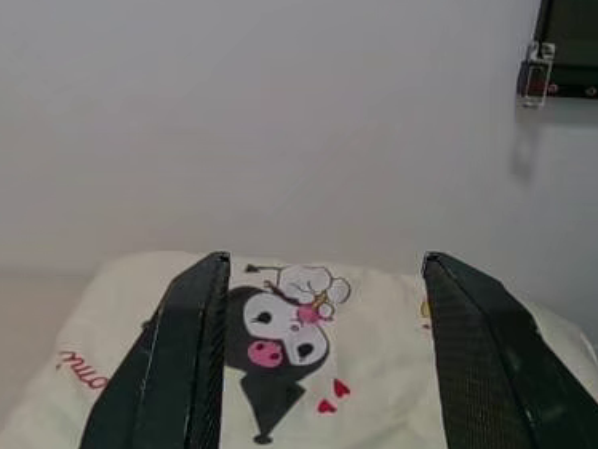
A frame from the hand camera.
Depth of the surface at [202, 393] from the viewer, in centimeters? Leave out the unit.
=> 7.7
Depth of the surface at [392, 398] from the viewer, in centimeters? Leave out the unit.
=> 70.7
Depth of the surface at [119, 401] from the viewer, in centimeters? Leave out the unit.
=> 7.6
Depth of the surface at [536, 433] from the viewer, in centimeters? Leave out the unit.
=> 7.4
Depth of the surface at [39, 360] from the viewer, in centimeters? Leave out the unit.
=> 77.9
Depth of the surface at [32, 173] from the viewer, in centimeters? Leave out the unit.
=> 89.7
